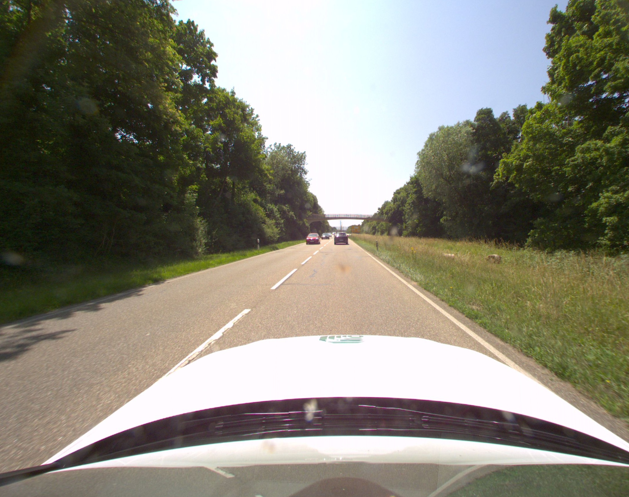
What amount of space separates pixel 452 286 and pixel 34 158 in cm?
1403

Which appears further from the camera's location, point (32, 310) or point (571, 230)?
point (571, 230)

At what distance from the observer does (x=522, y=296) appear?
5.55 metres

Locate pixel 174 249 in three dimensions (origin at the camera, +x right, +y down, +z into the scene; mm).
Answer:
(-8733, 30, 18031)

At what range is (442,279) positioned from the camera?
25.9 feet

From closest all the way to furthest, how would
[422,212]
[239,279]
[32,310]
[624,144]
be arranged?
[32,310], [239,279], [624,144], [422,212]

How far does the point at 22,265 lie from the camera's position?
10.0 meters

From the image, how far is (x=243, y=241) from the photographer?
27.9 meters

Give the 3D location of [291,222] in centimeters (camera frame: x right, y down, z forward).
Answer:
(-423, -509, 5417)

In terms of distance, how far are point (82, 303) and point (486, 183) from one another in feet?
107

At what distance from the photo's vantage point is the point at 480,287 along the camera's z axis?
686 cm

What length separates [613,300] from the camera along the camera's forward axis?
3.95 m

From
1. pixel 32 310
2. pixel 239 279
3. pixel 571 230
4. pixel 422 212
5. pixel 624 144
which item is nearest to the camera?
pixel 32 310

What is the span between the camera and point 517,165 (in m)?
15.6

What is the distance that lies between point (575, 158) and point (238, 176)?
26.8 meters

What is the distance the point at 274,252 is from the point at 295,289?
15102mm

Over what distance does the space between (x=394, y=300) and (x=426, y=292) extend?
123 cm

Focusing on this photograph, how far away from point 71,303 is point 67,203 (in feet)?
19.0

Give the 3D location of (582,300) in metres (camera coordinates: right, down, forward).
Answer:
(4.59, 0.88, 4.31)

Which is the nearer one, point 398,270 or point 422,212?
point 398,270

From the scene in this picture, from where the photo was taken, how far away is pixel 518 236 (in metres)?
26.2

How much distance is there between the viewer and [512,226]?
27.0 m

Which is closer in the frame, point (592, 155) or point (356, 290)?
point (356, 290)
